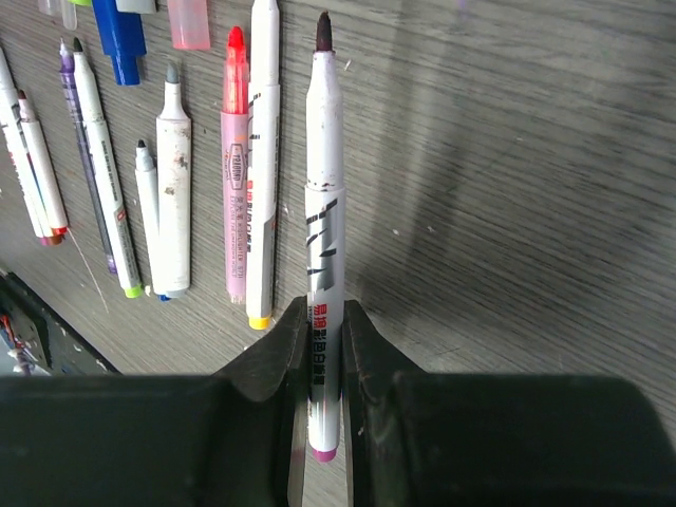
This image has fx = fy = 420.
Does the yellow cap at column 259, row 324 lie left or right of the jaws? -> left
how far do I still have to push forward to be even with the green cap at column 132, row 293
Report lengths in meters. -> 0.056 m
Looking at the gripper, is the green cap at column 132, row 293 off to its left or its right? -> left
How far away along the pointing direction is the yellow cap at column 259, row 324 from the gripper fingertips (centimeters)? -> 1.0 cm
